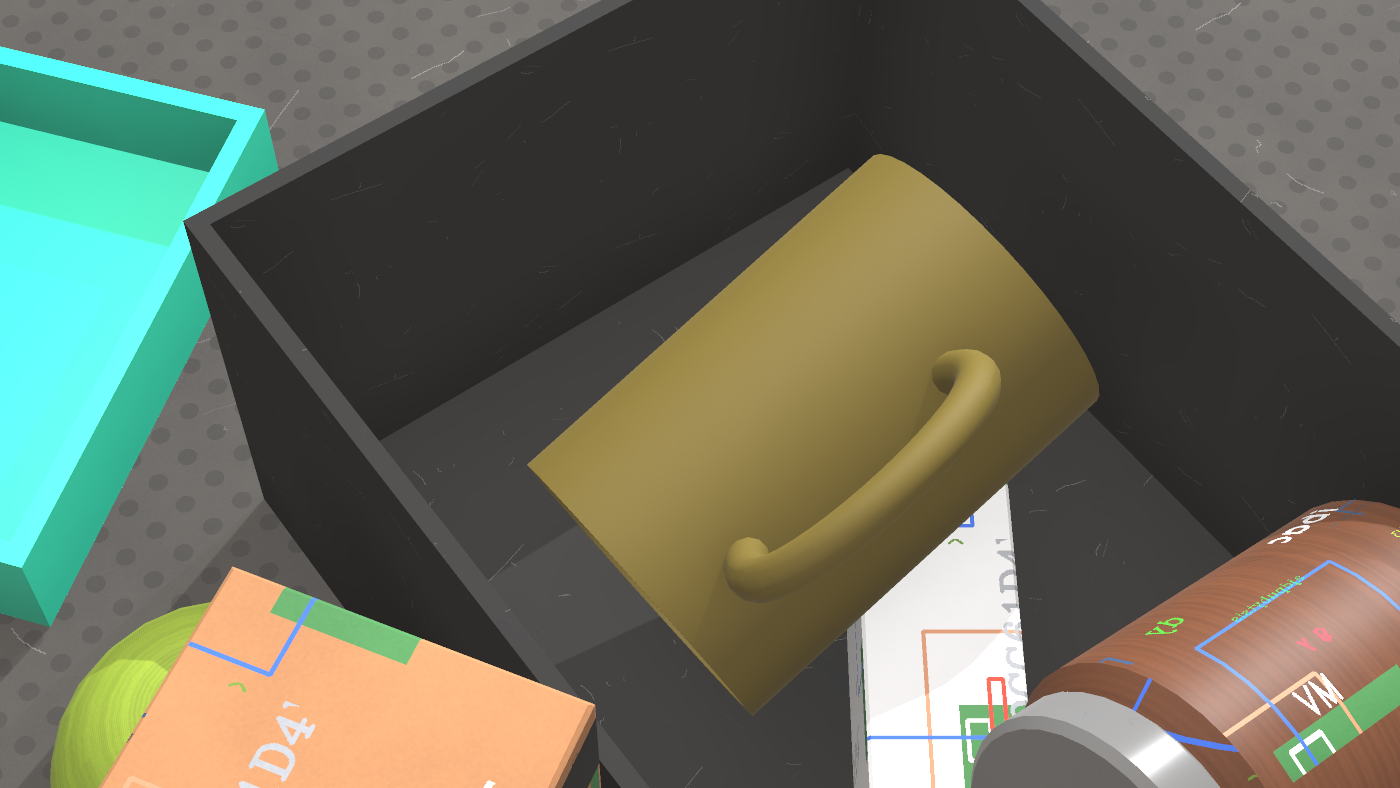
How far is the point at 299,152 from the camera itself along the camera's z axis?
681 millimetres

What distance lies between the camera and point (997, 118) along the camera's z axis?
1.936ft

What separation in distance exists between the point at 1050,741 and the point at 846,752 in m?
0.118

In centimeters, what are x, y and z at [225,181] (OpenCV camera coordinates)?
(-13.1, -5.9, 63.5)

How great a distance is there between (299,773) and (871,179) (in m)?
0.237

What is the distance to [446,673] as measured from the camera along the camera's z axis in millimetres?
354

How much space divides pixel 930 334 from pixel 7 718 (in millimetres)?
254

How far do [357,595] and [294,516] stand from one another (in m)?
0.032

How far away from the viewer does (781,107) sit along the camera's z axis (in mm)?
629

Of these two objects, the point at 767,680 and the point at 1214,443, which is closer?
the point at 767,680

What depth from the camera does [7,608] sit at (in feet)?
1.938

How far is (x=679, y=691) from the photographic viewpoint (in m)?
0.580

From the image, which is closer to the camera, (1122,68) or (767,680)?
(767,680)

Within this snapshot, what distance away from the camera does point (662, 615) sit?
1.885 ft

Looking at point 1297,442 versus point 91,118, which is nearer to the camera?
point 1297,442

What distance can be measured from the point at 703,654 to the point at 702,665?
0.080 metres

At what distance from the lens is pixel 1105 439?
62.3 centimetres

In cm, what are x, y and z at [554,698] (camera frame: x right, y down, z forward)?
(-2.2, 4.7, 35.2)

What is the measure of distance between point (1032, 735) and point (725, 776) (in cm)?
12.3

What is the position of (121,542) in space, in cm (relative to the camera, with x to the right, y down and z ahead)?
(-15.3, 3.9, 60.7)

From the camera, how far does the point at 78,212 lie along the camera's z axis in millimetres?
664

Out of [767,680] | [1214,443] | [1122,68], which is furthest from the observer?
[1122,68]

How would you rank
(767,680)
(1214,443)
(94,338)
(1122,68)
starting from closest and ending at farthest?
(767,680), (1214,443), (94,338), (1122,68)
